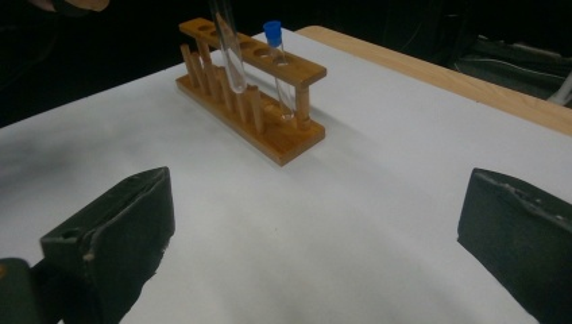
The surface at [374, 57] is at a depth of 517 millimeters.
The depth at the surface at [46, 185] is 310 millimeters.
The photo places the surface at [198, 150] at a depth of 334 millimeters.
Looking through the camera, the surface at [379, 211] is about 259 millimeters away.
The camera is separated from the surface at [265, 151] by 317 millimeters.
